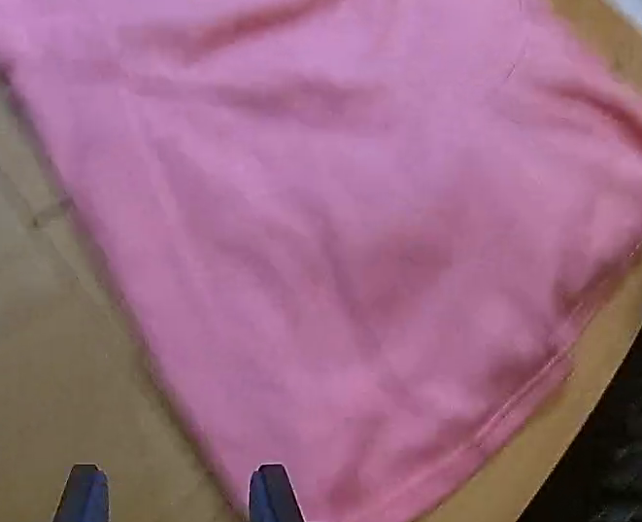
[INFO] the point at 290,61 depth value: 28.0 centimetres
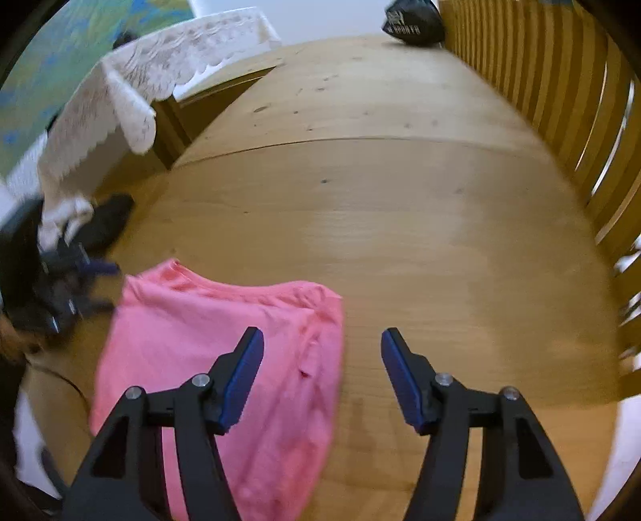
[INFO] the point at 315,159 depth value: 28.9 centimetres
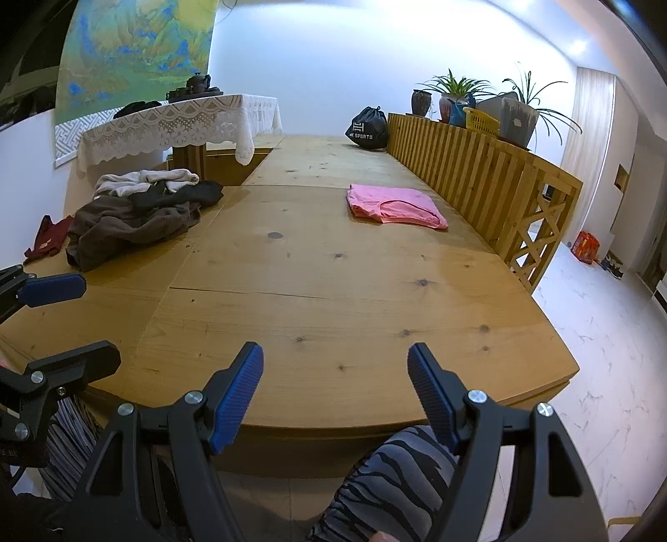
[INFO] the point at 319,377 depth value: 27.1 centimetres
